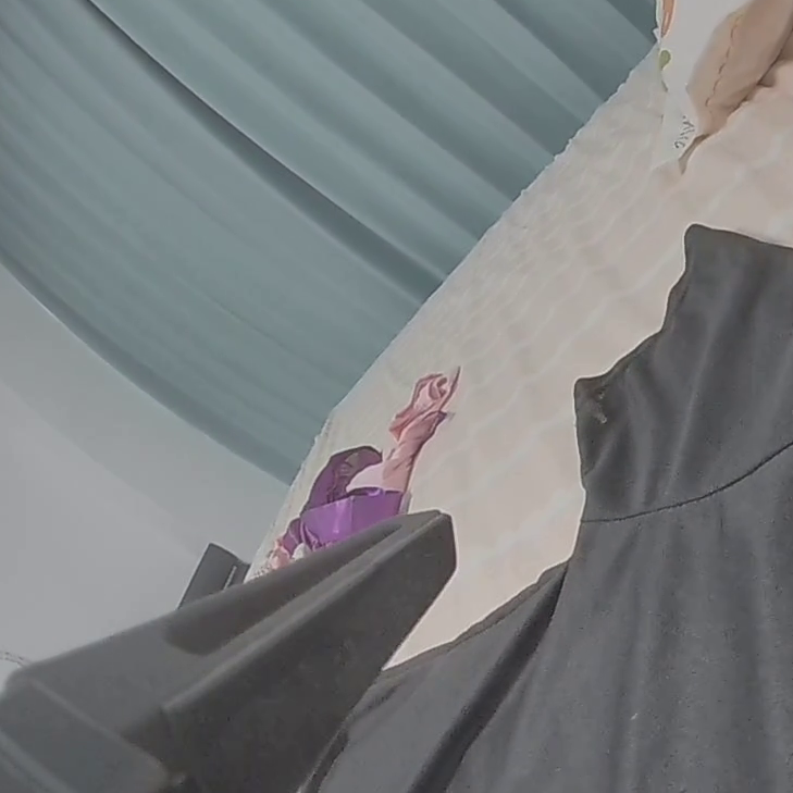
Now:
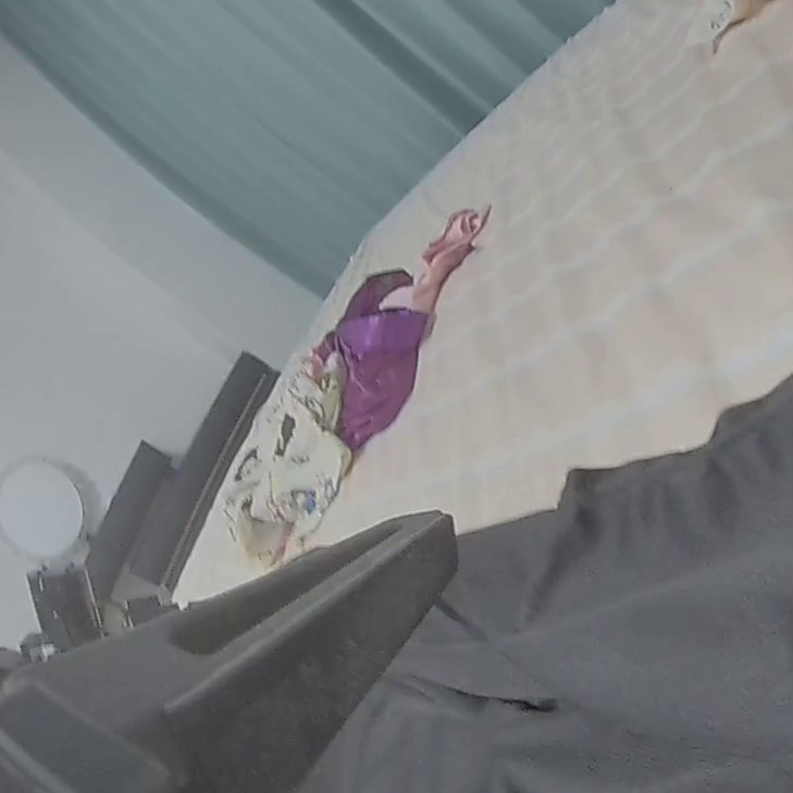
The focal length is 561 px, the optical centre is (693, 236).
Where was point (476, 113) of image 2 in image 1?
[435, 280]
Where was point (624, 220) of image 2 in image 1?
[614, 361]
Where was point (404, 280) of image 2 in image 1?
[372, 457]
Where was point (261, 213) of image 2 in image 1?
[219, 398]
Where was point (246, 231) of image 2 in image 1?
[205, 417]
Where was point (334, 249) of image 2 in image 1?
[298, 431]
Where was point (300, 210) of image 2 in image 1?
[260, 393]
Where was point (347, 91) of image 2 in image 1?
[301, 266]
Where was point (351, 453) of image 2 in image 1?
hidden
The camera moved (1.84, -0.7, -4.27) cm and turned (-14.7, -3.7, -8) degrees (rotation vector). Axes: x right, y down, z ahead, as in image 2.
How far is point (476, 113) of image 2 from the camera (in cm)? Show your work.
Same point in image 1: (435, 280)
Lens distortion: too large to triangulate
Depth ≈ 179.3 cm
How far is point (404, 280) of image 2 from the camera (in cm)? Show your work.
Same point in image 1: (372, 457)
Lens distortion: too large to triangulate
Depth ≈ 74.5 cm
